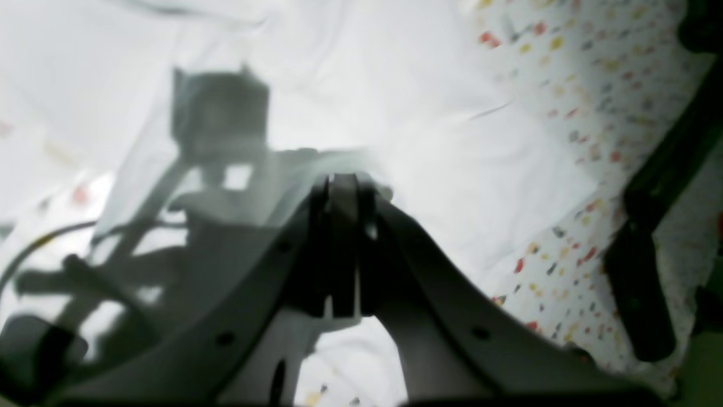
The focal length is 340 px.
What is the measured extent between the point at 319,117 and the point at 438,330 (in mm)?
169

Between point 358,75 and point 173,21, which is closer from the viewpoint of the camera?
point 173,21

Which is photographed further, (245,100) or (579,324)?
(579,324)

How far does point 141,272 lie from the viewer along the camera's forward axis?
16.2 centimetres

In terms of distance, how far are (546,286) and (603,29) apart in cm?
25.3

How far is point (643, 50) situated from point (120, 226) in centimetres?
49.7

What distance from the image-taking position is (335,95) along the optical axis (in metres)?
0.21

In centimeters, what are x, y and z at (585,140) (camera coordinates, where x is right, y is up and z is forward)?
(21.8, 6.1, 33.6)

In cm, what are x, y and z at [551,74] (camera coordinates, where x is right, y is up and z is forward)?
(16.8, 11.4, 30.4)

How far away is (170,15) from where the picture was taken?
0.16m

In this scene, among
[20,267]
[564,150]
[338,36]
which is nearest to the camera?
[20,267]

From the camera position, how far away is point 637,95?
0.37 metres

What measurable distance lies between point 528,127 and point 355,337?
0.23 meters

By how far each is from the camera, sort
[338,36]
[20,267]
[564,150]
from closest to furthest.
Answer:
[20,267] < [338,36] < [564,150]

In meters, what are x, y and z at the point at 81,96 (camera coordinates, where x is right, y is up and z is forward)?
(-0.123, 0.047, 0.143)

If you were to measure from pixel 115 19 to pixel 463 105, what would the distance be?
225 millimetres

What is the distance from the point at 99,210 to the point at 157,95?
60 millimetres

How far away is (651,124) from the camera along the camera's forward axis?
15.29 inches

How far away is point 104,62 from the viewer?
14.6 centimetres

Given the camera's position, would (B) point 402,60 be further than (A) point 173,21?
Yes

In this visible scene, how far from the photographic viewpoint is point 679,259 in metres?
0.45

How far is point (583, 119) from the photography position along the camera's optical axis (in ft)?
1.08

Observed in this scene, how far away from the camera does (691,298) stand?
1.586 feet
